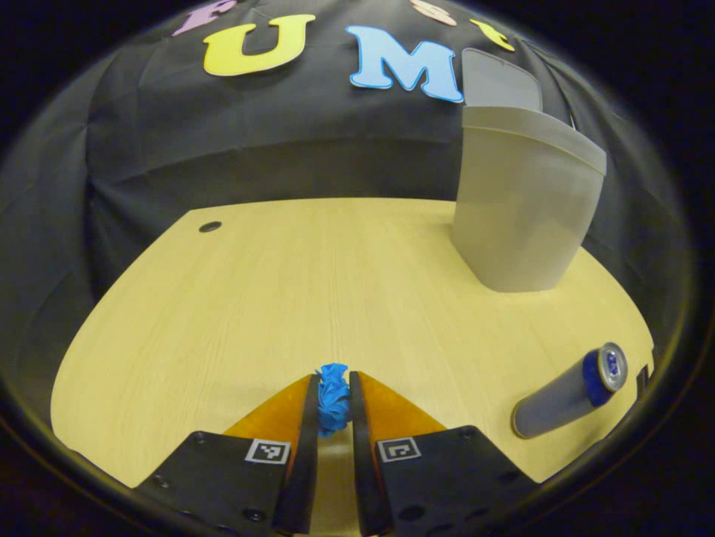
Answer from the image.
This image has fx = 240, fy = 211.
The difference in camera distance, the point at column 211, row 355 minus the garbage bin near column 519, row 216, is -1.9 in.
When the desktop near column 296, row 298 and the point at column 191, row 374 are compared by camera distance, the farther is the desktop near column 296, row 298.
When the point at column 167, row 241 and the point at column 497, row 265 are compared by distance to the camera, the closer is the point at column 497, row 265.
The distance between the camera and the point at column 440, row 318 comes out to 11.2 in.
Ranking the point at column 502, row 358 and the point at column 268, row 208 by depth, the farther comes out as the point at column 268, row 208.
